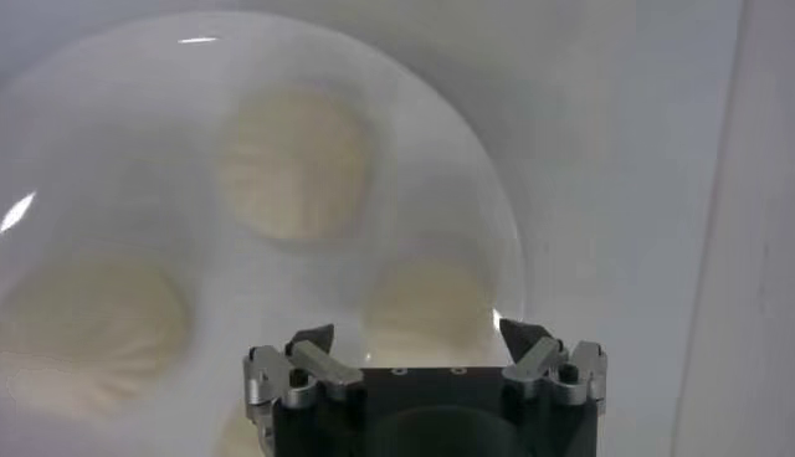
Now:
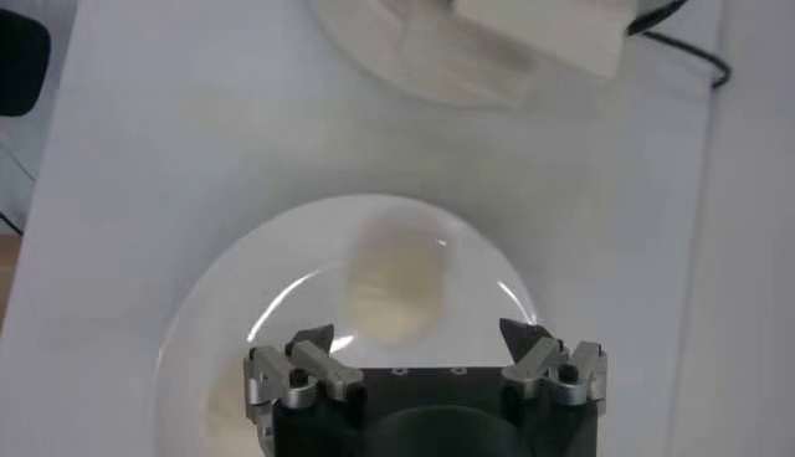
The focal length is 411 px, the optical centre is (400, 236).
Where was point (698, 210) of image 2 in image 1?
[734, 74]
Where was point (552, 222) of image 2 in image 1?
[532, 81]
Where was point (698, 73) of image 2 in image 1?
out of view
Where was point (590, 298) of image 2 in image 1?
[585, 188]
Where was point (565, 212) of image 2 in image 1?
[551, 68]
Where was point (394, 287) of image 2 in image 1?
[300, 162]
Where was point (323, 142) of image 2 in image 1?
out of view
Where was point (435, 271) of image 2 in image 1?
[360, 139]
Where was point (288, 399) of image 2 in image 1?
on the gripper
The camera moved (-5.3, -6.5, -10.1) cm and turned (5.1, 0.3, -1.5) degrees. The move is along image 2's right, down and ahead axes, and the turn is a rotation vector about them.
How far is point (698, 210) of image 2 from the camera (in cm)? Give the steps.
Same point in image 1: (734, 74)
Lens distortion: small
Corrected for the turn = (734, 74) rotated by (-5.1, -0.3, 1.5) degrees = (724, 124)
Parallax in y = 124 - 210 = -86 px
Pixels from centre = 124 - 236 = -112 px
Depth = (focal length · move down - pixels from centre · move ahead) / parallax = (411 · (-6.5) - (-112) · (-10.1)) / (-86) = (-2671.5 - 1131.2) / (-86) = -3802.7 / (-86) = 44.2 cm
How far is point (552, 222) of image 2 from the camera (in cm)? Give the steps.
Same point in image 1: (532, 81)
Lens distortion: small
Corrected for the turn = (532, 81) rotated by (-5.1, -0.3, 1.5) degrees = (529, 125)
Parallax in y = 125 - 222 = -97 px
Pixels from centre = 125 - 236 = -111 px
Depth = (focal length · move down - pixels from centre · move ahead) / parallax = (411 · (-6.5) - (-111) · (-10.1)) / (-97) = (-2671.5 - 1121.1) / (-97) = -3792.6 / (-97) = 39.1 cm
